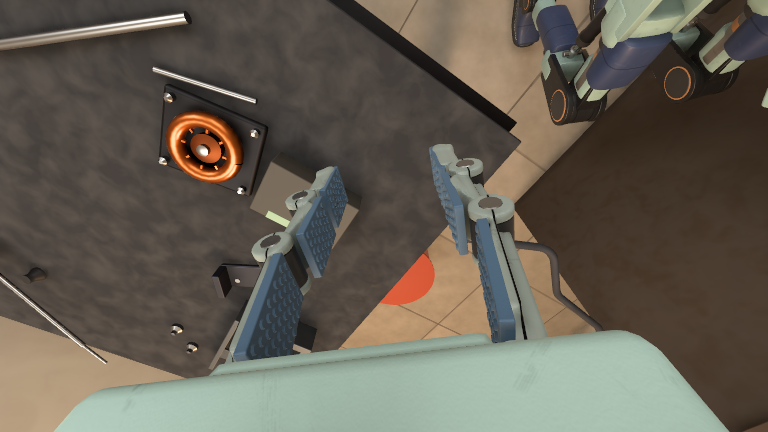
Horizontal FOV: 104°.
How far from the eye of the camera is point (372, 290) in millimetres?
674

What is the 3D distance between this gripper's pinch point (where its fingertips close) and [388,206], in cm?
39.7

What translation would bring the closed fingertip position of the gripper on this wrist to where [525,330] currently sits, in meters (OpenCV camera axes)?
(0.032, 0.041, -0.099)

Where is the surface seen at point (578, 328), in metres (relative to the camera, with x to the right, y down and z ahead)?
(1.125, 0.651, 1.762)

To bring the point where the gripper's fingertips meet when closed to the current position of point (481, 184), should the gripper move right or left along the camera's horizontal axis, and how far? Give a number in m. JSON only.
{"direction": "right", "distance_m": 0.044}

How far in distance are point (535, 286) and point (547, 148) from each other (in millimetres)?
759

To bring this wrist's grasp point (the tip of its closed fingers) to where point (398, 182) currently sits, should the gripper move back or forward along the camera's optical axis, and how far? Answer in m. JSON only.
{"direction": "forward", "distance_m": 0.372}

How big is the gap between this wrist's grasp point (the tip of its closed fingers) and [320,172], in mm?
41

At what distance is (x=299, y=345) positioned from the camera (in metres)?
0.68

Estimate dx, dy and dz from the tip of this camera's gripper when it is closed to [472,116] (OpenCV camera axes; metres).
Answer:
(0.139, -0.142, 0.311)

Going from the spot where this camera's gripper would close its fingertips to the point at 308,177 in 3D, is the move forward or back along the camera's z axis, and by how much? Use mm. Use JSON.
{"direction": "forward", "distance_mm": 331}

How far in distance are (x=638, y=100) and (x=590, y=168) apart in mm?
268

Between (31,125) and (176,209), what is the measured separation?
24.6 cm

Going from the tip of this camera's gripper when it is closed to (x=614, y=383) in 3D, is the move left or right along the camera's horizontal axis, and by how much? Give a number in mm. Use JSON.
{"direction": "right", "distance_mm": 27}

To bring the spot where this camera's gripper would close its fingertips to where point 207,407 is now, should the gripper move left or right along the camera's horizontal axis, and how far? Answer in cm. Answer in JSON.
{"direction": "left", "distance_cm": 2.8}

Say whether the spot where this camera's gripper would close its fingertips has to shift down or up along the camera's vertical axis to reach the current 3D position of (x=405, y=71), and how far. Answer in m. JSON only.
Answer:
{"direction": "up", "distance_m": 0.199}

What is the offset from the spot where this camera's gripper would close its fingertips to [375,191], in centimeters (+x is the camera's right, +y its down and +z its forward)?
(-1.6, -3.0, 38.2)

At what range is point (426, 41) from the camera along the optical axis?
1054mm

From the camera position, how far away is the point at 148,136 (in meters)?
0.51

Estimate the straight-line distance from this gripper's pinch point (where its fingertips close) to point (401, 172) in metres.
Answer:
0.37
